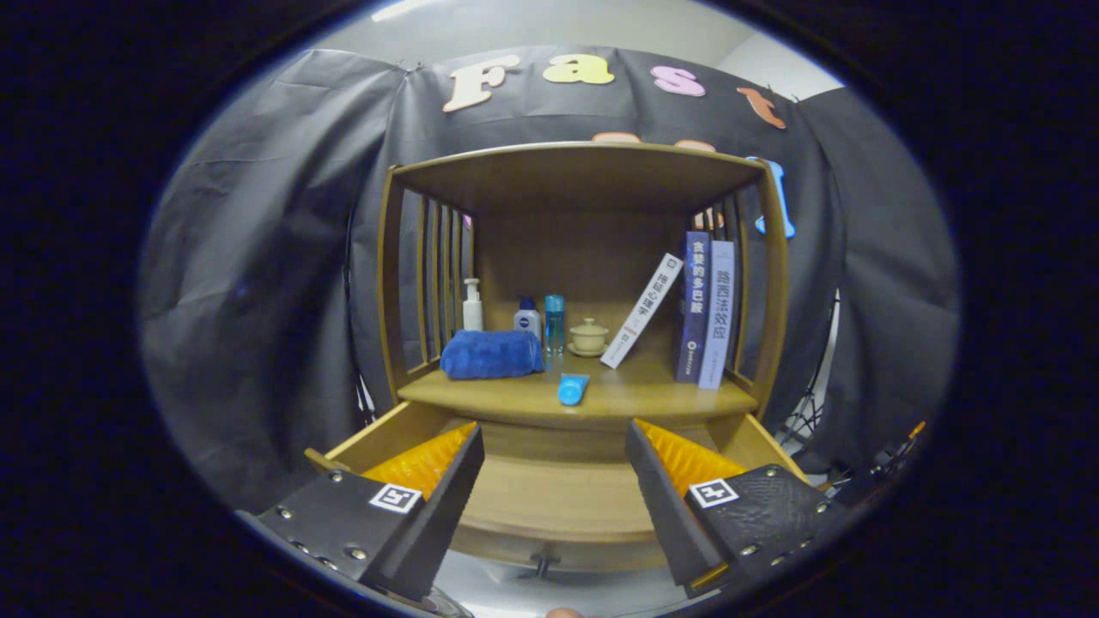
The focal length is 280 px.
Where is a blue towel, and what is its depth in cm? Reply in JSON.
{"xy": [482, 354], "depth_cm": 42.8}
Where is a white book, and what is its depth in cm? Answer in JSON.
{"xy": [670, 267], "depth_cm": 43.9}
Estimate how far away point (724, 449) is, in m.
0.334
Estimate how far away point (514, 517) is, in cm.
24.9
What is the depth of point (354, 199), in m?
0.575
